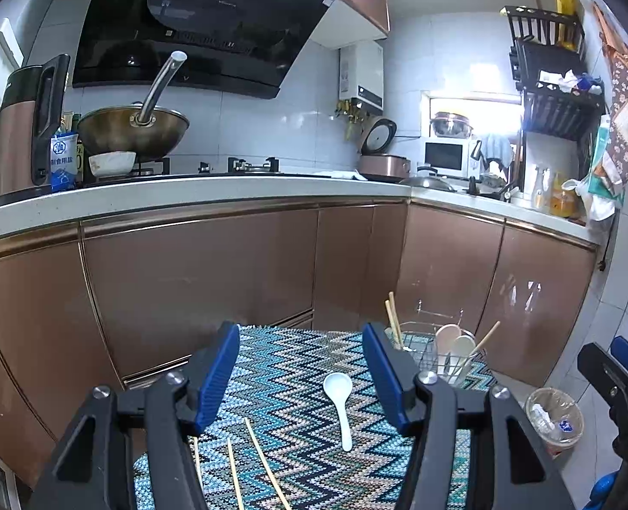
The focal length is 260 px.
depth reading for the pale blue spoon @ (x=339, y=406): 38 cm
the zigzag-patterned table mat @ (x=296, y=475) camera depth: 26 cm
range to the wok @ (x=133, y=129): 44 cm
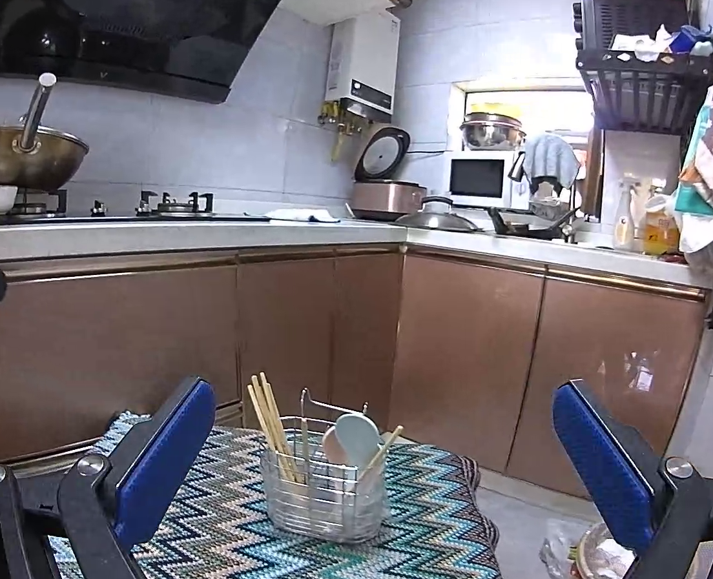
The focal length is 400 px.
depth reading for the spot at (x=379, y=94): 164 cm
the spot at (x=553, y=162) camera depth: 121 cm
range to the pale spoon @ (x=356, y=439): 42 cm
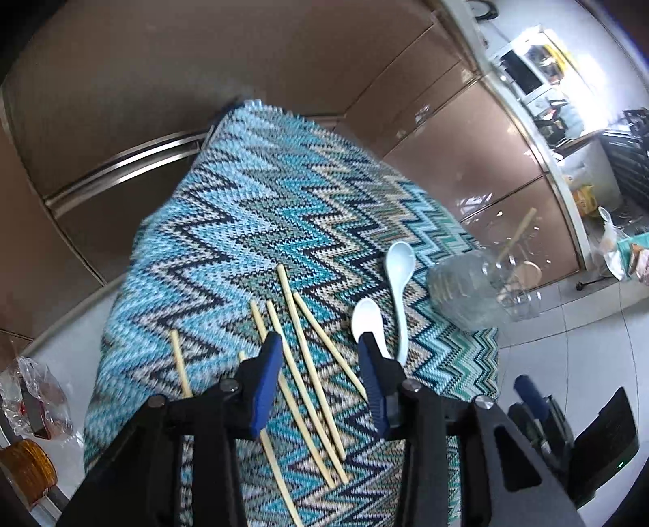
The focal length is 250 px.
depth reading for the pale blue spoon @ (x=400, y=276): 29 cm
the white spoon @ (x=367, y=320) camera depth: 24 cm
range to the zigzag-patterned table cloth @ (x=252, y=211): 23 cm
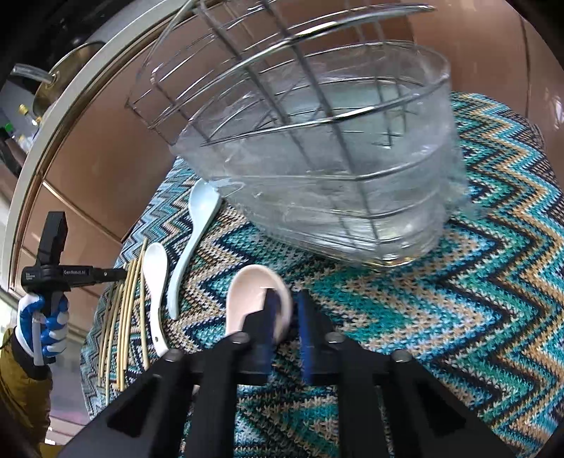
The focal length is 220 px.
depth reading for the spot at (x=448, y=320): 8 cm
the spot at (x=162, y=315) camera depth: 18 cm
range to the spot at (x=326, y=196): 7 cm
